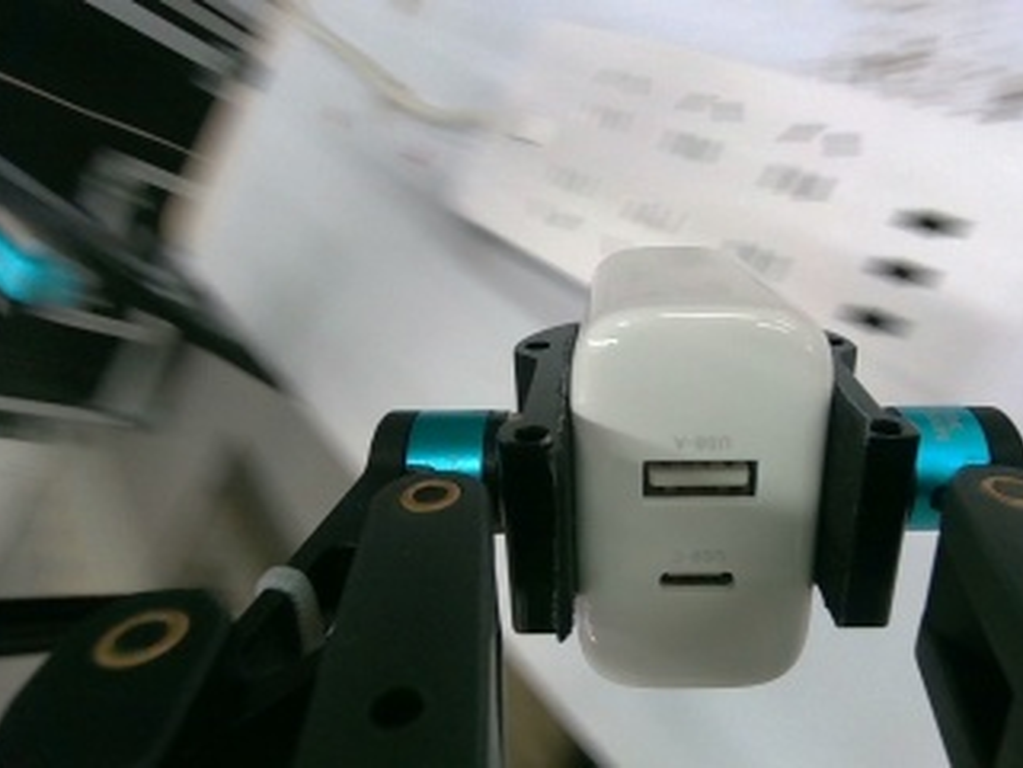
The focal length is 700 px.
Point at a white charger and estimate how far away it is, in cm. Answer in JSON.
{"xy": [701, 360], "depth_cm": 8.5}
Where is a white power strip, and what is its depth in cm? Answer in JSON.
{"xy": [899, 212], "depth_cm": 17.9}
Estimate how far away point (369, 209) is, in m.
0.372
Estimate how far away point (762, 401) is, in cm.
8.6
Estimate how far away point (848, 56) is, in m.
0.230
